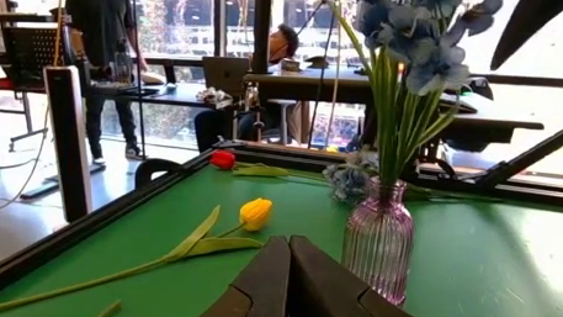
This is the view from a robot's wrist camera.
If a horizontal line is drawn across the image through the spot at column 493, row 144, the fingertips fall below it.
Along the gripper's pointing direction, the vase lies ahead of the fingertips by 214 millimeters.
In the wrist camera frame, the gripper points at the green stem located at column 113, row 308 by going down.
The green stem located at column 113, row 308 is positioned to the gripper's left.
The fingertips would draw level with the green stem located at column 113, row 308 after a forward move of 208 millimeters.
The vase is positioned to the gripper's right.
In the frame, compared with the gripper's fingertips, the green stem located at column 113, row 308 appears lower.
